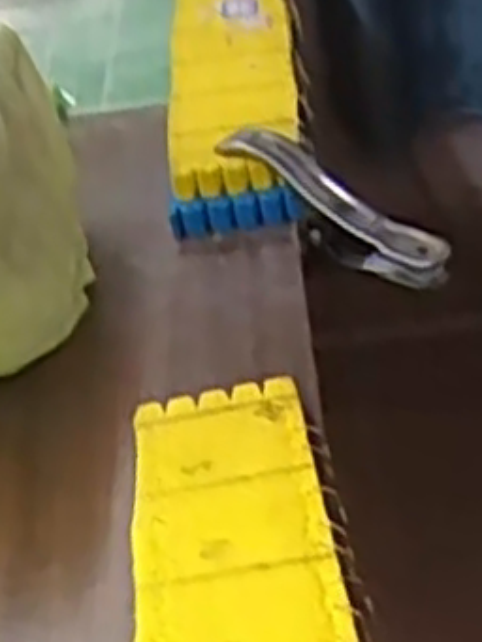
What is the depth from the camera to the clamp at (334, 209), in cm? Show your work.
Edge pixels: (224, 137), (441, 285)
Actual size across the view ≈ 11.3 cm
Size in the image = √((441 - 224)² + (285 - 137)²) = 263 px
Focal length ≈ 1250 px
Depth = focal length · actual size / size in the image = 1250 · 11.3 / 263 = 53.7 cm
